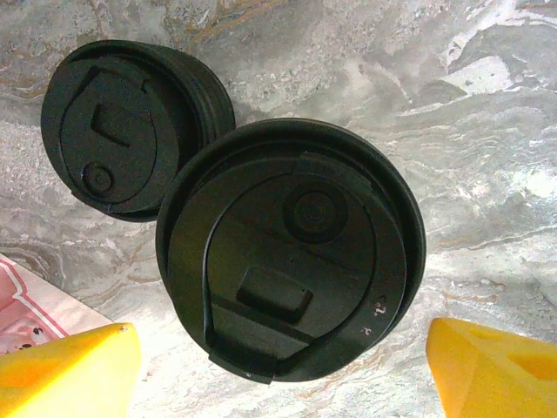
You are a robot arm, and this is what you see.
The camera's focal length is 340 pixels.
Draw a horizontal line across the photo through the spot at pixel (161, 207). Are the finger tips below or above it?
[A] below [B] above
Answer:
[A] below
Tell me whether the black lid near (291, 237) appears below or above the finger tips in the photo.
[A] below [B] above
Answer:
[B] above
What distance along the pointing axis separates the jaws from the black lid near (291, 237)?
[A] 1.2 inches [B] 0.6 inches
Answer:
[B] 0.6 inches
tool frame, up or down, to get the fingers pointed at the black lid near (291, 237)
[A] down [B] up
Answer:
[B] up
